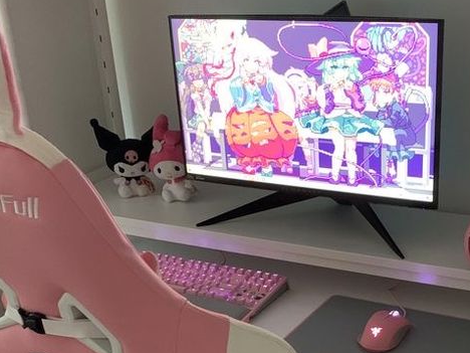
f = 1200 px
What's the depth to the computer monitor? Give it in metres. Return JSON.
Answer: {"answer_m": 2.17}
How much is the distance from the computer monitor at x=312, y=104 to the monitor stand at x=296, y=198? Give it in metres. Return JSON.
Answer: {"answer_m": 0.23}
